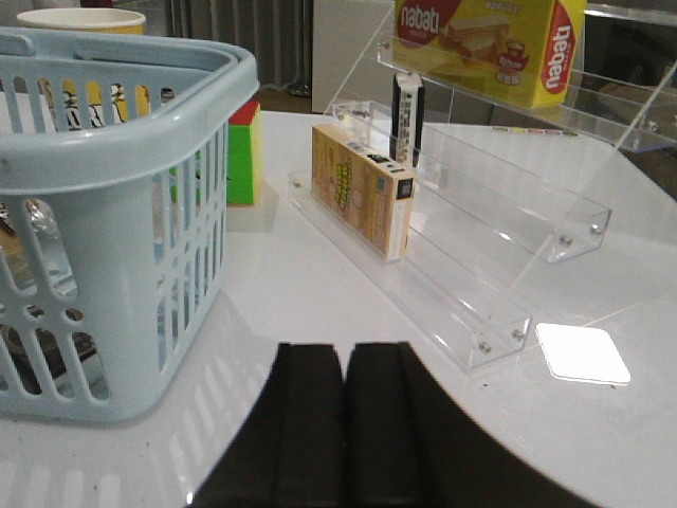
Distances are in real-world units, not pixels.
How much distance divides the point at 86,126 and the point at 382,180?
23.8 cm

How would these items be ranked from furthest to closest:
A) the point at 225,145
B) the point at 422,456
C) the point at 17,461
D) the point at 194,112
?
1. the point at 225,145
2. the point at 17,461
3. the point at 194,112
4. the point at 422,456

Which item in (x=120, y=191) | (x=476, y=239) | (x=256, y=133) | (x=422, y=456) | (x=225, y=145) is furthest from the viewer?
(x=256, y=133)

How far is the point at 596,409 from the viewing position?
34.4 centimetres

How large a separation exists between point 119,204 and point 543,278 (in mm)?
383

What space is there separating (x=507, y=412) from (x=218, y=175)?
0.244m

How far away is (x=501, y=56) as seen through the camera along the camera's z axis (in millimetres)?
425

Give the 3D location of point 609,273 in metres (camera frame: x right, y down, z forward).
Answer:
(0.256, 0.030, 0.490)

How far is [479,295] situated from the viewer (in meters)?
0.448

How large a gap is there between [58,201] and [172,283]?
98 mm

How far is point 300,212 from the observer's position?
1.857ft

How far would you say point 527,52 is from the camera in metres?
0.403

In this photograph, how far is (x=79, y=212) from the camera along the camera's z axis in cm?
21.7

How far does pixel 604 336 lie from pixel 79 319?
0.370m

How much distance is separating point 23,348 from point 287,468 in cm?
26.9

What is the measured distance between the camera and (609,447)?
1.047 feet

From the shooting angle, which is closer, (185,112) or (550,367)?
(185,112)

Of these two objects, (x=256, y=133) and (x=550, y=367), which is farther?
(x=256, y=133)

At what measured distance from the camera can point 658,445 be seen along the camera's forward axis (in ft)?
1.055

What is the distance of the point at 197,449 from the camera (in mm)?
302

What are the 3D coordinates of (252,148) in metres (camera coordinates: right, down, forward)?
(-0.087, -0.098, 0.548)

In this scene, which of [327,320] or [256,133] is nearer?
[327,320]

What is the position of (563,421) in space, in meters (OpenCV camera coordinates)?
(0.145, 0.115, 0.334)
